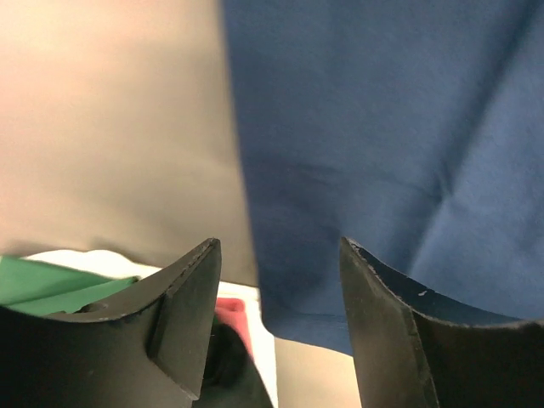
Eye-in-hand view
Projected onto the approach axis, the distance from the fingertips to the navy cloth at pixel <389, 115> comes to 3.2 cm.
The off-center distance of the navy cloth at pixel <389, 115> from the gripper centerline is 4.4 cm to the right.
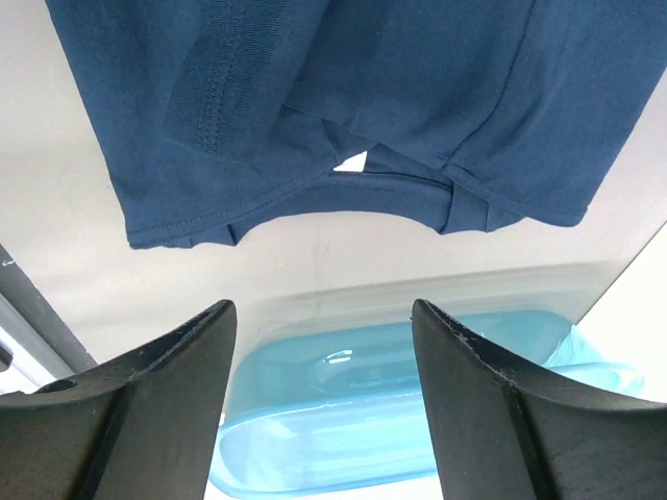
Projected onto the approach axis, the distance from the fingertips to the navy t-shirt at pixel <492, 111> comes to 10.2 cm.
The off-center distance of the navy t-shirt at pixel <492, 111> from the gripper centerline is 8.3 cm to the right.
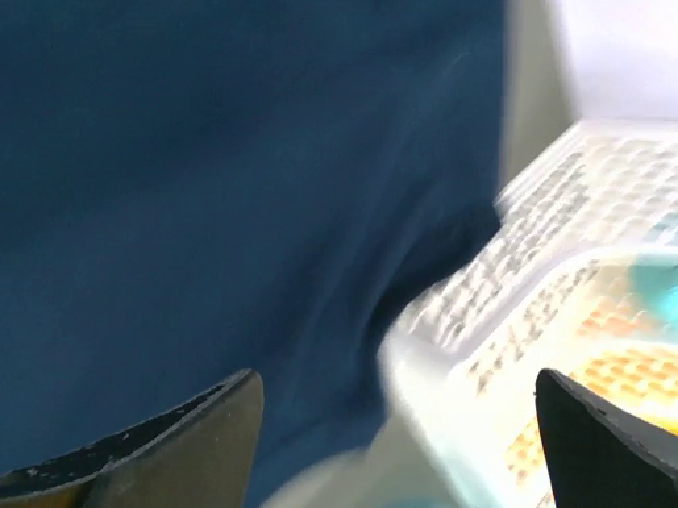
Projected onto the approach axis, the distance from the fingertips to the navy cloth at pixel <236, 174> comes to 13.1 cm.
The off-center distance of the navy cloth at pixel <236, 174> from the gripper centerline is 8.0 cm to the left.
